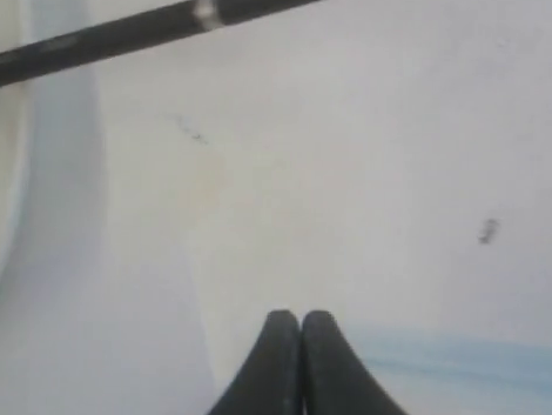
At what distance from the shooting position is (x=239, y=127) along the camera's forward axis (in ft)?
0.624

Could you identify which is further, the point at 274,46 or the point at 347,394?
the point at 274,46

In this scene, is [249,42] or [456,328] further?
[249,42]

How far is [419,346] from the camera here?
153 millimetres

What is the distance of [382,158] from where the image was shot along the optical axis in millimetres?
167

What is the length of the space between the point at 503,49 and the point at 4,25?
195 mm

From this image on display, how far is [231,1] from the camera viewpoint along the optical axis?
0.486ft

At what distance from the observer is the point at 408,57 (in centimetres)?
16.9

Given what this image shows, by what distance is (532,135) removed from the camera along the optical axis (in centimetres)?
15.0

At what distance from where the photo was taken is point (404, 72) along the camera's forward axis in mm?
169

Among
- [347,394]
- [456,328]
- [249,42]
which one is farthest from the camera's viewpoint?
[249,42]

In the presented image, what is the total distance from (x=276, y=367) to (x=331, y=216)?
0.270ft

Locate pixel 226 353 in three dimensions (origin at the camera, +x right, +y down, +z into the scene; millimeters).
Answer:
(-15, 44, 177)

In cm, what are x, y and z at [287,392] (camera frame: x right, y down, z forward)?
(0.2, 2.7, 8.7)

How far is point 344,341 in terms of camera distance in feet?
0.334

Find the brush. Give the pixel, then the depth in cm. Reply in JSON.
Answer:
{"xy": [149, 24], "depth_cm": 16.4}

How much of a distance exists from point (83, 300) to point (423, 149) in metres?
0.126

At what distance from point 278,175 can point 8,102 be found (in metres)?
0.122
